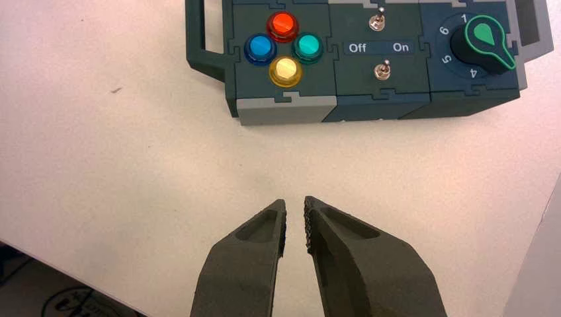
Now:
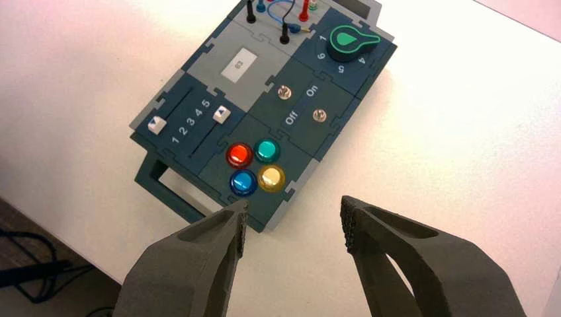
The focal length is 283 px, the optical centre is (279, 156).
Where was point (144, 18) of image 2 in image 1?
out of view
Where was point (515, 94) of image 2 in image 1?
hidden
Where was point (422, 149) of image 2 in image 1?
hidden
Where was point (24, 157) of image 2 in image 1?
out of view
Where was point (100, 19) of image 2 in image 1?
out of view
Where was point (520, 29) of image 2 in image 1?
out of view
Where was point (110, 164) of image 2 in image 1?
[26, 128]
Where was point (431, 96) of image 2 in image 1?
hidden
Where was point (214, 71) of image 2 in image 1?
out of view
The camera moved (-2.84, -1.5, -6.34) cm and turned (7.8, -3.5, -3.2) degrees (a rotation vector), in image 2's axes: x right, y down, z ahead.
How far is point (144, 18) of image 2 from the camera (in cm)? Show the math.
Match in image 1: out of view, so can't triangulate
Depth ~ 48.0 cm
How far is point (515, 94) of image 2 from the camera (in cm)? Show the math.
Match in image 1: hidden, so can't triangulate
Depth ~ 45.7 cm
